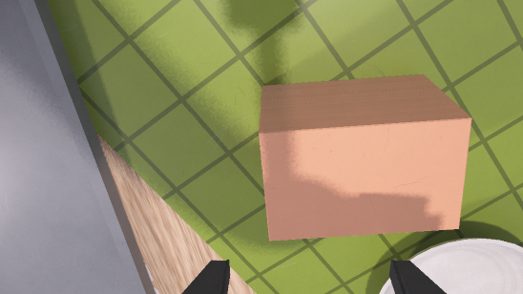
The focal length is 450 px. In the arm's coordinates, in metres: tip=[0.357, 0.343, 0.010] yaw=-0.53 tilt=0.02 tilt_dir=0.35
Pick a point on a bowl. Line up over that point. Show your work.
Bowl: at (481, 287)
Where the gripper would land: (301, 184)
Error right in the image ≈ 0.131 m
Error up in the image ≈ -0.120 m
Image right, in the arm's axes = (cos(yaw), sin(yaw)) = (cos(-0.53), sin(-0.53)) = (0.863, -0.506)
Image up, in the arm's axes = (-sin(yaw), cos(yaw)) = (0.506, 0.863)
Move = error right · image right + error up · image up = 0.131 · (0.863, -0.506) + (-0.120) · (0.506, 0.863) = (0.052, -0.170) m
Target = tip + move = (0.357, 0.343) + (0.052, -0.170) = (0.409, 0.173) m
Length of the move = √(0.052² + (-0.170)²) = 0.178 m
Lined up before moving (within 0.02 m)? 0.178 ≥ 0.02, so no
